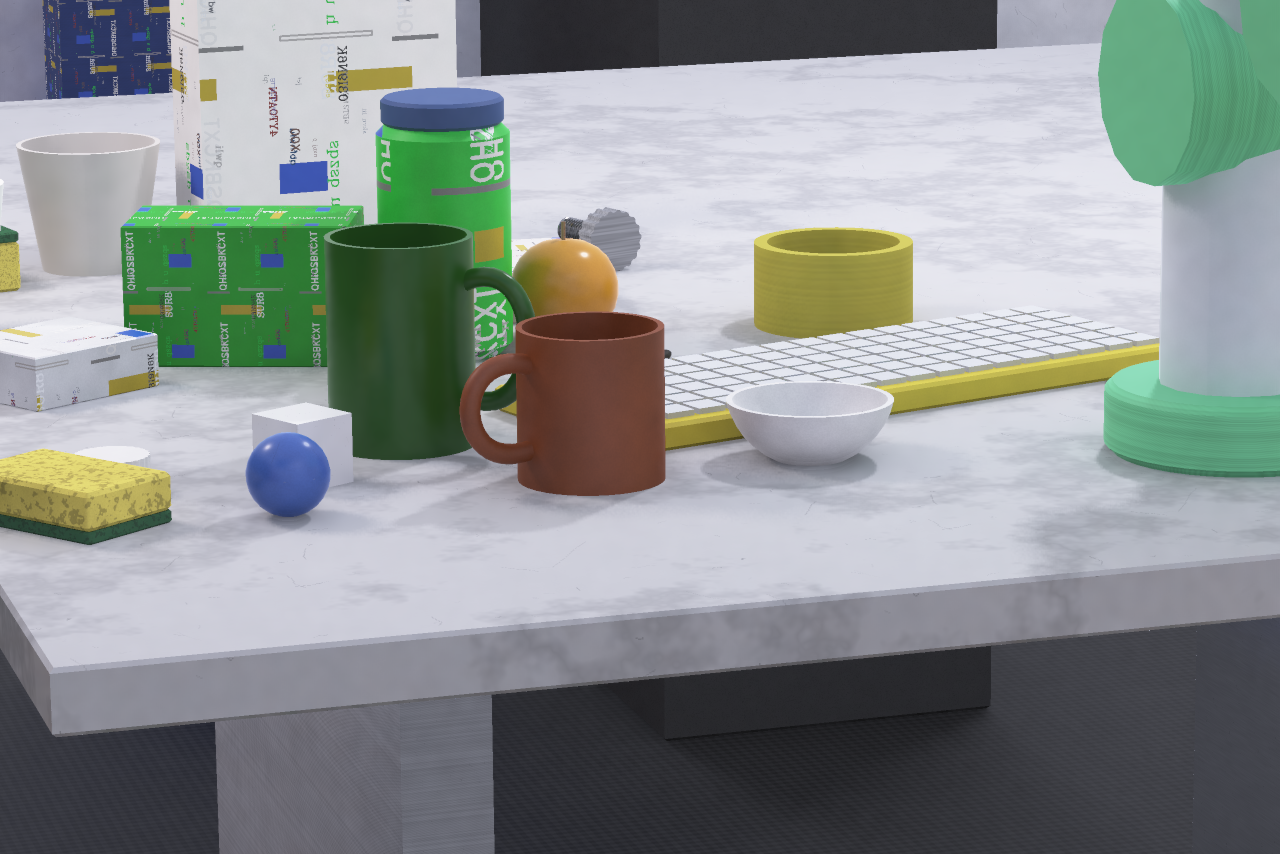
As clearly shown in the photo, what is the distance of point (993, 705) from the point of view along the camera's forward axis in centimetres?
489.2

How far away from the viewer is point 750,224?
8.907ft

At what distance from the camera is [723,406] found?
2.116 m

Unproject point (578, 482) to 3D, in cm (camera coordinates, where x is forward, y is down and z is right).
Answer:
(200.1, 2.7, -2.9)

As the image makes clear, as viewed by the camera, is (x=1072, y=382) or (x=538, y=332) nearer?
(x=538, y=332)

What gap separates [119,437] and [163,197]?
2.379ft

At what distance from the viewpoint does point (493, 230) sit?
229.5 cm

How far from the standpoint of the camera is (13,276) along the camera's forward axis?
2.514 metres

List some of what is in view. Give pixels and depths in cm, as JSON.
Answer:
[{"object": "bolt", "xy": [607, 234], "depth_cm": 255.0}, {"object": "mug", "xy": [579, 403], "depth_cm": 199.2}]

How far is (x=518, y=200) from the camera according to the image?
9.227 ft

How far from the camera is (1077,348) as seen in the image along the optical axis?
2242mm

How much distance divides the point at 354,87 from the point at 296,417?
60.5cm

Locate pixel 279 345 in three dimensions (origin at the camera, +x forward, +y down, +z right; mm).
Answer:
(2293, -45, -198)

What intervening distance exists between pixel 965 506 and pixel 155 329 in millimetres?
536

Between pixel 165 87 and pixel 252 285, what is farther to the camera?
pixel 165 87

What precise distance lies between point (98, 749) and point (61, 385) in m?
2.605

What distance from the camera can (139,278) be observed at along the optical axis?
228.9 centimetres

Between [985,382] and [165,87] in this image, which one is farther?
[165,87]
